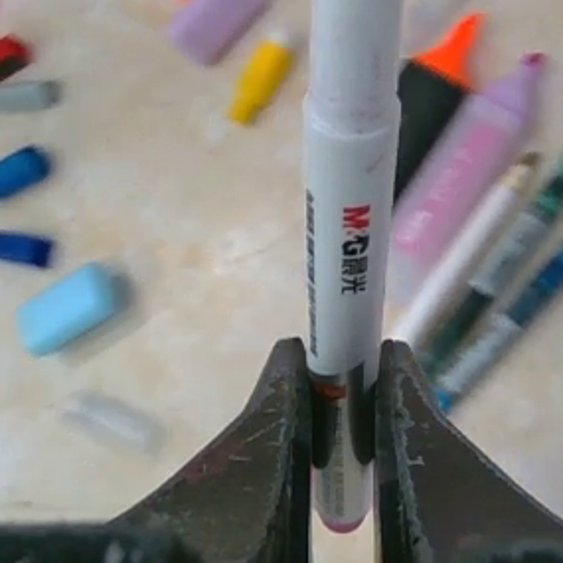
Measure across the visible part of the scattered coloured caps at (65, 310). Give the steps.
Actual size ~ 4.5 cm
Edges: (20, 336), (118, 280)
Apparent size = sqrt((118 - 20)**2 + (336 - 280)**2) = 113 px
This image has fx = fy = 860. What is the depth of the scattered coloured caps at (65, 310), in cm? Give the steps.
Distance from the camera = focal length * actual size / apparent size = 860 * 4.5 / 113 = 34.2 cm
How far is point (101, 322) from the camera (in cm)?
34.7
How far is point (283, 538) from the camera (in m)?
0.073
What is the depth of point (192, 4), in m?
0.345
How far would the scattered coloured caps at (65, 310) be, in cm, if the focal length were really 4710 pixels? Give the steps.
Distance from the camera = focal length * actual size / apparent size = 4710 * 4.5 / 113 = 187.6 cm
